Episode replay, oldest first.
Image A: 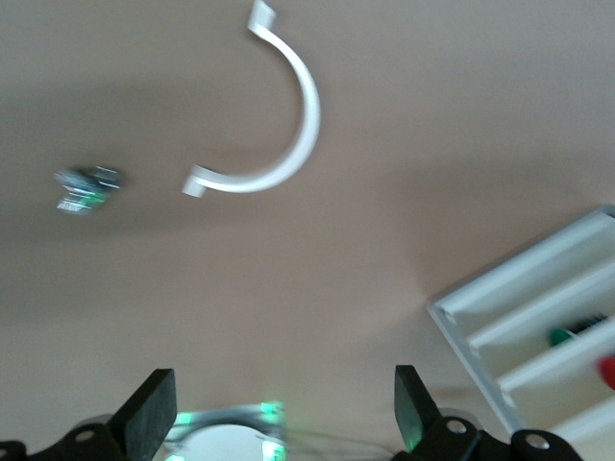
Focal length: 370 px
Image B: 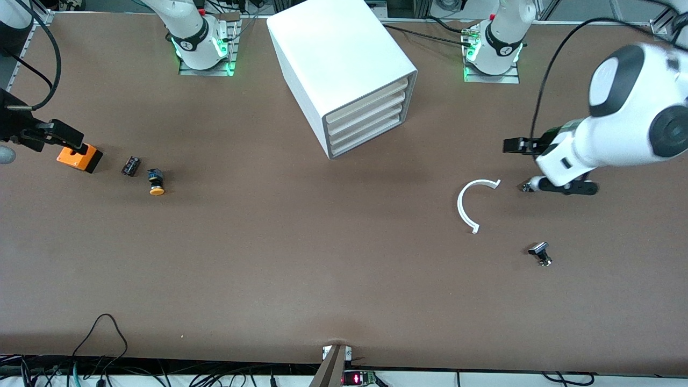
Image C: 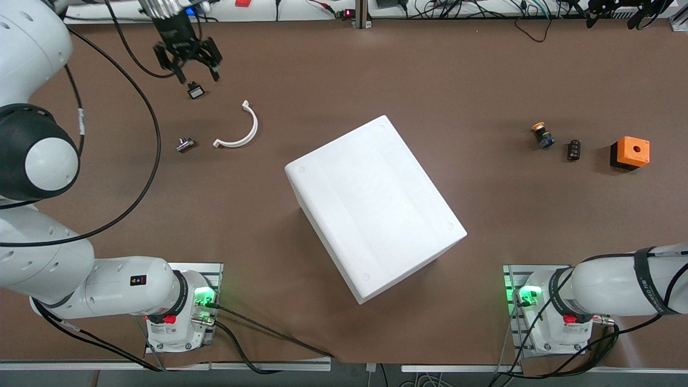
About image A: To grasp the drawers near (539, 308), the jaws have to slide right.
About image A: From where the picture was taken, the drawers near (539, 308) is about 44.4 centimeters away.
